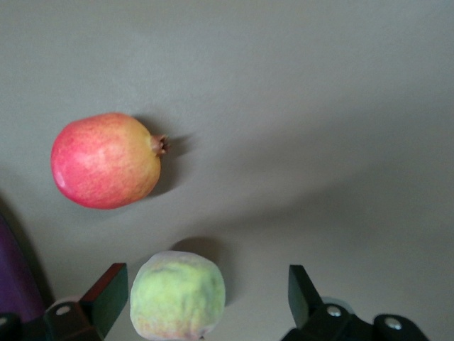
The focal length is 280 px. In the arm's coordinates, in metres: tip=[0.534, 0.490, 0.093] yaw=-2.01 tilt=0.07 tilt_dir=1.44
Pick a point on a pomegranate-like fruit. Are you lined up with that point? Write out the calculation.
Pomegranate-like fruit: pixel (106, 163)
Going straight down, the gripper lands at: (222, 221)
Offset right in the picture ~ -0.070 m
Offset up in the picture ~ 0.063 m
Picture right, in the arm's axes = (cos(yaw), sin(yaw)) = (cos(-2.01), sin(-2.01)) = (-0.425, -0.905)
Picture up, in the arm's axes = (-sin(yaw), cos(yaw)) = (0.905, -0.425)
Move = offset right * picture right + offset up * picture up = -0.070 * (-0.425, -0.905) + 0.063 * (0.905, -0.425) = (0.087, 0.037) m
Target = tip + move = (0.534, 0.490) + (0.087, 0.037) = (0.621, 0.527) m
Distance to move = sqrt(0.087**2 + 0.037**2) = 0.095 m
Lined up (within 0.02 m)? 0.095 >= 0.02, so no
